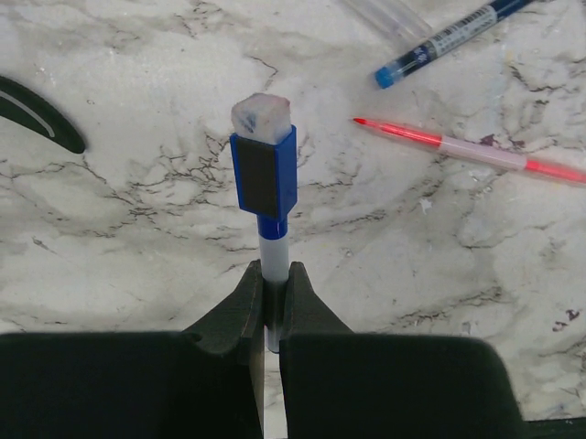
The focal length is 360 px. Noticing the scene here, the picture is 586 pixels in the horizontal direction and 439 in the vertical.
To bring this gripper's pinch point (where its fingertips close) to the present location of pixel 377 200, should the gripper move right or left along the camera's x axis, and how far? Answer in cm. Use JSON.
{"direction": "right", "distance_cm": 5.2}

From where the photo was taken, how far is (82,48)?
0.552 feet

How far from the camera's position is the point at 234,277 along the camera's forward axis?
0.214 m

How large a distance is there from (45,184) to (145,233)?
5.7cm

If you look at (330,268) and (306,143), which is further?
(330,268)

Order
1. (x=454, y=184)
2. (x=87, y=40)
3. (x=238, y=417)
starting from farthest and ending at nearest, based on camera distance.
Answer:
(x=454, y=184)
(x=87, y=40)
(x=238, y=417)

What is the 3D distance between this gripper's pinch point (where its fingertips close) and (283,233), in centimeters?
4.7

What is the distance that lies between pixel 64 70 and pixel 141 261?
10.5 cm

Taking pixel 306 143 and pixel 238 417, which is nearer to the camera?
pixel 238 417

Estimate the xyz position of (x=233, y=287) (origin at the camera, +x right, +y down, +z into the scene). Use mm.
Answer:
(-37, 38, 217)

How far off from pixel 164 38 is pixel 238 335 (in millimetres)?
153

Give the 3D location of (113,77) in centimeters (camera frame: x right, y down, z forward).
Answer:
(-8.9, -7.1, 17.3)

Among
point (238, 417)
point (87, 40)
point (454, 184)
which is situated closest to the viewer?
point (238, 417)

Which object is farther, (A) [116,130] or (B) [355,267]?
(B) [355,267]

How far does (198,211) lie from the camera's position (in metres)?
0.198

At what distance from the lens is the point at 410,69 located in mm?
169

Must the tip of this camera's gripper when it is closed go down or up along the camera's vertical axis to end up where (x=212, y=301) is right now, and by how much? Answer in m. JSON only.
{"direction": "down", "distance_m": 0.029}

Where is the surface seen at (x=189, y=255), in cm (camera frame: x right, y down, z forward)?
(-6.1, 1.8, 20.8)

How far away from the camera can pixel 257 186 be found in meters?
0.090

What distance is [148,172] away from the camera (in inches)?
7.47

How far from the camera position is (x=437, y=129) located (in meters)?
0.187

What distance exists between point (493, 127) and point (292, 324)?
0.166m

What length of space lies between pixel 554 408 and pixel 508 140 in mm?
209

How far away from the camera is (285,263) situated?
11.5 cm

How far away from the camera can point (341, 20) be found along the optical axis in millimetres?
168

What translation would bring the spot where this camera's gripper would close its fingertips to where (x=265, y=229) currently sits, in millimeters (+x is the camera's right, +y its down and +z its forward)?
(-2, -17, -47)

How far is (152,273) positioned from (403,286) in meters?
0.151
